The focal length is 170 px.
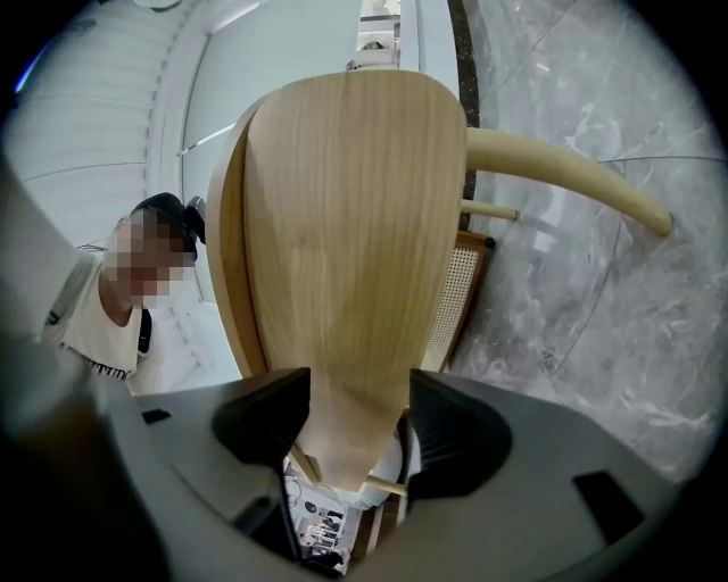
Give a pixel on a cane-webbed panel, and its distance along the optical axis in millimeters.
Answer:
(455, 297), 587 millimeters

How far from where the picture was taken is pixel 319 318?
0.333 feet

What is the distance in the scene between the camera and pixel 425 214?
7.6cm

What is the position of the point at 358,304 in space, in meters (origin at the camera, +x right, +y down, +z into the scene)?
(-0.002, 0.009, 0.109)

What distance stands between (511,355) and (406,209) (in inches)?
18.99

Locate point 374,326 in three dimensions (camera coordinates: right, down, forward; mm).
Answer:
(8, 24, 111)

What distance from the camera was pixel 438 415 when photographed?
0.06 m

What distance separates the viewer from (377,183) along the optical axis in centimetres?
8.4

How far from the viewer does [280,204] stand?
0.10 meters

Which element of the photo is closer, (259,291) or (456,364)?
(259,291)

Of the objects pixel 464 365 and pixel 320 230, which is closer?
pixel 320 230

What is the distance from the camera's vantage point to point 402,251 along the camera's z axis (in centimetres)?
9.2

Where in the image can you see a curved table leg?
(569, 171)

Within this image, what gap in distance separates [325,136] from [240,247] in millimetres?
80

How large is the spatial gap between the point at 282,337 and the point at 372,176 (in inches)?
4.65

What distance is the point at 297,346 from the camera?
0.398 ft

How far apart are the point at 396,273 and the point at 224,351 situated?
251.8 cm

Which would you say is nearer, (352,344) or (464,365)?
(352,344)

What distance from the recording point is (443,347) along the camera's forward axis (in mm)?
681
